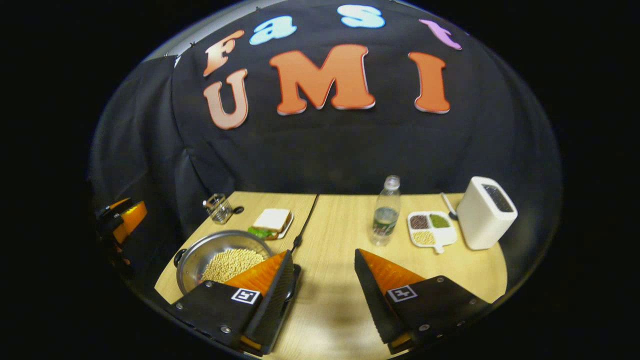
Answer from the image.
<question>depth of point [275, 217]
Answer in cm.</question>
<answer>51.1 cm</answer>
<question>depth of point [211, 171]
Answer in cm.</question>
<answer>83.1 cm</answer>
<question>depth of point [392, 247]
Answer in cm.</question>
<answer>40.0 cm</answer>
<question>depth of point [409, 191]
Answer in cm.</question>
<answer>65.5 cm</answer>
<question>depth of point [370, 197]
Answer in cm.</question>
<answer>65.0 cm</answer>
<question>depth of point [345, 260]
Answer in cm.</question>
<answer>38.3 cm</answer>
